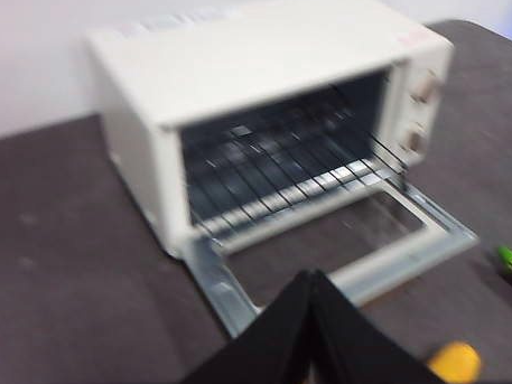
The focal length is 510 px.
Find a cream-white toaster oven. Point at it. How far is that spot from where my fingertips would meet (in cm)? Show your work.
Where the fingertips would meet: at (314, 307), depth ≈ 12.3 cm
Cream-white toaster oven: at (264, 116), depth ≈ 72.8 cm
Ahead = object depth − fingertip depth = 72.8 − 12.3 = 60.5 cm
Right of the fingertips ≈ -6.6 cm
Down from the fingertips ≈ -12.8 cm
Distance = √(ahead² + right² + down²) = √(60.5² + (-6.6)² + (-12.8)²) = 62.2 cm
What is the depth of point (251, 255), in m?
0.590
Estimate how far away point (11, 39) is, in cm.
67.4
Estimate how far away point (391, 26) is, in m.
0.605
